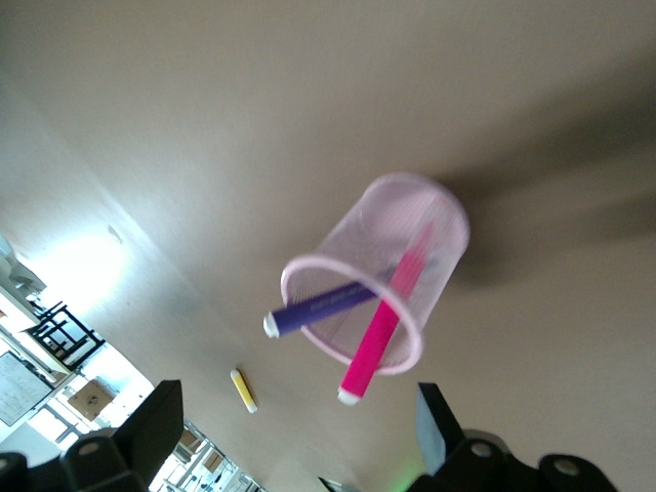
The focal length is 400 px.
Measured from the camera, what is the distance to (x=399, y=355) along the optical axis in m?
0.22

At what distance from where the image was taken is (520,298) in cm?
27.1

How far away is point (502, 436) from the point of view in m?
0.38

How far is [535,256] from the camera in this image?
24.4 centimetres

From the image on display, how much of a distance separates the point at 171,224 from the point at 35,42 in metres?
0.22

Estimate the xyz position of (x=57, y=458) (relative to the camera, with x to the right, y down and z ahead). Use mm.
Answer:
(-75, 58, 109)

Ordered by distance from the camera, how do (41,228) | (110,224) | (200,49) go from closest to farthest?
(200,49) → (110,224) → (41,228)

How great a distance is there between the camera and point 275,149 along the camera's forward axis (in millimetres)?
306

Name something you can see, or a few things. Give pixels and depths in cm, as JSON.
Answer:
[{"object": "purple pen", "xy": [317, 306], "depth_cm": 23.4}, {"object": "yellow pen", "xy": [245, 392], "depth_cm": 73.1}, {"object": "holder", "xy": [355, 240], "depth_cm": 21.0}, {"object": "magenta pen", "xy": [383, 327], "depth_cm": 23.0}]

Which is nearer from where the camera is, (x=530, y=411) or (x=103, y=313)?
(x=530, y=411)

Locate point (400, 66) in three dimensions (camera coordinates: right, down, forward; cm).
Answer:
(3.8, -9.9, 21.6)

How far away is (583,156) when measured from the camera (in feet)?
0.64

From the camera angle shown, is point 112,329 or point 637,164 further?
point 112,329

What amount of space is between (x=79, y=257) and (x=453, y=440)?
33.72 inches

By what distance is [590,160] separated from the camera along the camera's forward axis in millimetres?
194

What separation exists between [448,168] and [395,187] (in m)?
0.03

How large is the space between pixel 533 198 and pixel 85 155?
50.4cm

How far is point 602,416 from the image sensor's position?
298 millimetres
